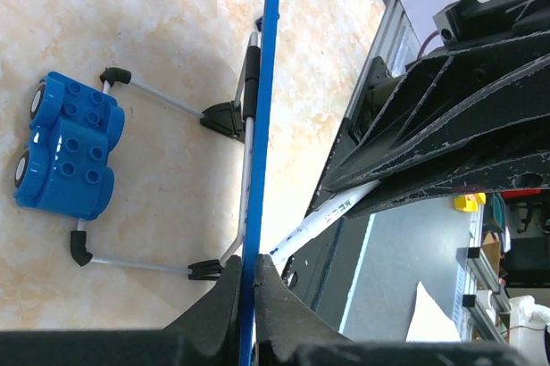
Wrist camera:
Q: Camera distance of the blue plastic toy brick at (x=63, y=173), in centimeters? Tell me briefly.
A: It's about 23.3 centimetres away.
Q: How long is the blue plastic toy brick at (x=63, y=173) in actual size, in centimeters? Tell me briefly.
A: Maybe 9.1 centimetres.
